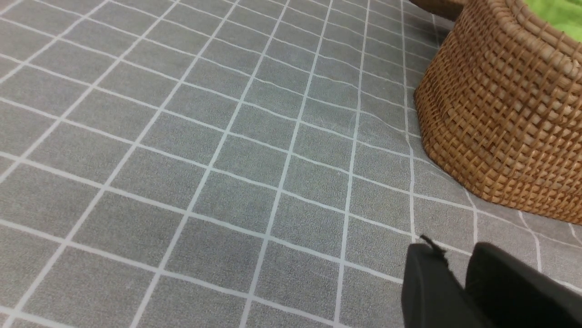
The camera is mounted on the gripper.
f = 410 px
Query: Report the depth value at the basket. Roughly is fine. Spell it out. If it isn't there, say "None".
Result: Thirty centimetres.
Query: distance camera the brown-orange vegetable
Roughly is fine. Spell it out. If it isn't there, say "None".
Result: None
